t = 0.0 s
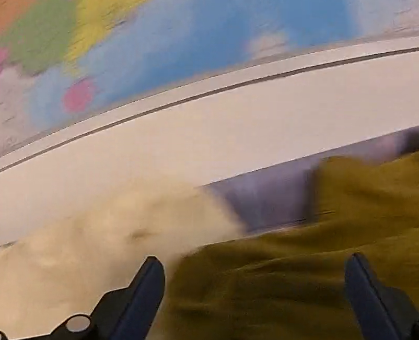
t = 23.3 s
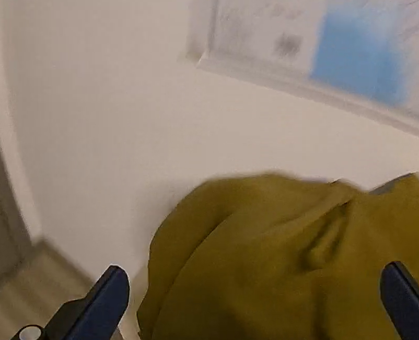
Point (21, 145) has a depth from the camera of 0.94 meters.
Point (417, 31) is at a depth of 0.26 meters.
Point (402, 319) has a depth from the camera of 0.09 meters.
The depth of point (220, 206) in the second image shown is 0.26 meters.
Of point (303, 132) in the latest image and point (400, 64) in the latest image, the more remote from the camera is point (303, 132) in the latest image.
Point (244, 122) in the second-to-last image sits 0.32 meters from the camera.
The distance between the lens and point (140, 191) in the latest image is 0.64 meters.
